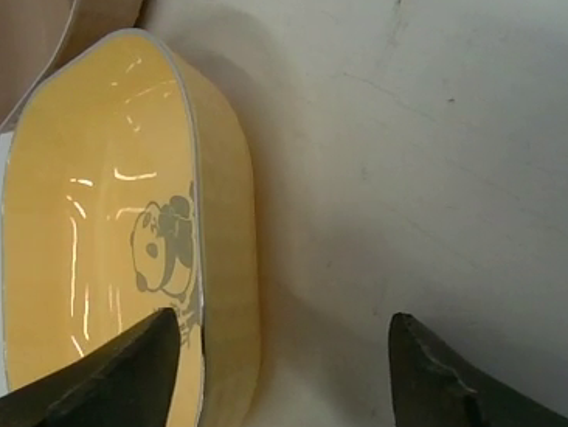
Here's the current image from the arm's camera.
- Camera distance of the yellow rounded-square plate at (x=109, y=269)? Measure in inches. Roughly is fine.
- 9 inches
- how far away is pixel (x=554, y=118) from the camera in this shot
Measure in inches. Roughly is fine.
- 5 inches
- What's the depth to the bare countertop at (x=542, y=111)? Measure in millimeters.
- 123 millimeters
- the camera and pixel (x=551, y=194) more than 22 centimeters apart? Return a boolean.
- false
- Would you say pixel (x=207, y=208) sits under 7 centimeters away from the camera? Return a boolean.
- false
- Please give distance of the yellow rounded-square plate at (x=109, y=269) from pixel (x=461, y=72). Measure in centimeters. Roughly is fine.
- 16 centimeters
